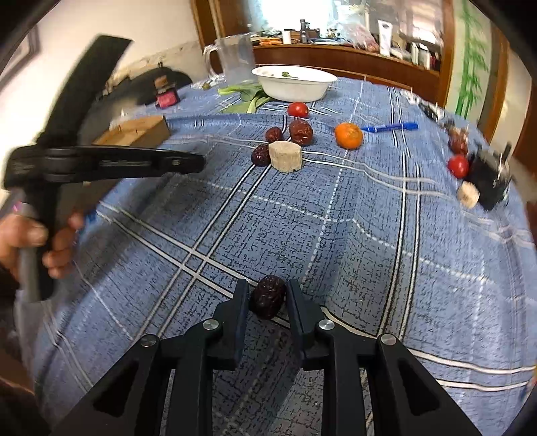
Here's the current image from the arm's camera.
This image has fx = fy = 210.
Which way, up or down in the image, would the orange fruit @ <349, 137> have to slide to end up at the dark date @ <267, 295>?
Answer:
down
Is the orange fruit @ <349, 137> farther from the camera than the dark date? Answer farther if so, closer if not.
Answer:
farther
Imagine someone sliding the orange fruit @ <349, 137> over to the dark date. Right or left, in the image?
Answer:
left
Camera-relative depth: does the dark date move closer or farther to get to the white bowl @ <310, 87>?
Answer:
farther
